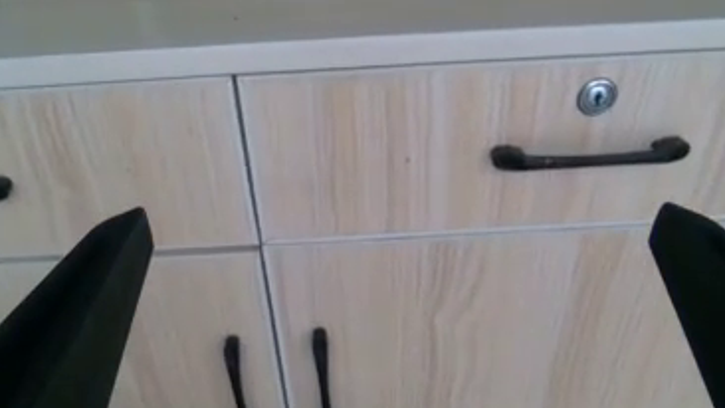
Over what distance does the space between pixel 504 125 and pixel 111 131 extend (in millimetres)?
257

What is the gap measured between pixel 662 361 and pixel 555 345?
0.385 feet

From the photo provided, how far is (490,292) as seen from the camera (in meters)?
0.542

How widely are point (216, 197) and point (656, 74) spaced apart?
30.5 centimetres

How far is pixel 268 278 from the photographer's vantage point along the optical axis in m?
0.505

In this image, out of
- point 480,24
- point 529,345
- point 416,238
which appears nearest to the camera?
point 480,24

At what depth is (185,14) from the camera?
441mm

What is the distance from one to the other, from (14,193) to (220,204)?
5.50 inches

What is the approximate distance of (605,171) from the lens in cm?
47.4

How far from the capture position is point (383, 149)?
1.456 ft

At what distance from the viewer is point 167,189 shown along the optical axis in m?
0.447

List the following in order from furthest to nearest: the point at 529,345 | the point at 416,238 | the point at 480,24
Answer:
the point at 529,345, the point at 416,238, the point at 480,24

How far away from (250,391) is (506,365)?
0.791 ft

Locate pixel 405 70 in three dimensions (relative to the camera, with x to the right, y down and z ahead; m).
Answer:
(0.026, -0.081, 0.409)

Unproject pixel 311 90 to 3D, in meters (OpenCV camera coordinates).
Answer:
(-0.031, -0.070, 0.413)

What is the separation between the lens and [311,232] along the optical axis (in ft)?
1.585

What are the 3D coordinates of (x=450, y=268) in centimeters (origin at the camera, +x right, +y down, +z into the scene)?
(7.1, 5.4, 52.0)

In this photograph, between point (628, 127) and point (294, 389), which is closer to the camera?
point (628, 127)

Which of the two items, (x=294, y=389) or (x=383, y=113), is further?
(x=294, y=389)

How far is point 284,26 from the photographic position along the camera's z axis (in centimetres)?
41.7

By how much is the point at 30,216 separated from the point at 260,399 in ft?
0.868

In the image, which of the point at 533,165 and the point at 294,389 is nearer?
the point at 533,165

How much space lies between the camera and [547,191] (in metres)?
0.481
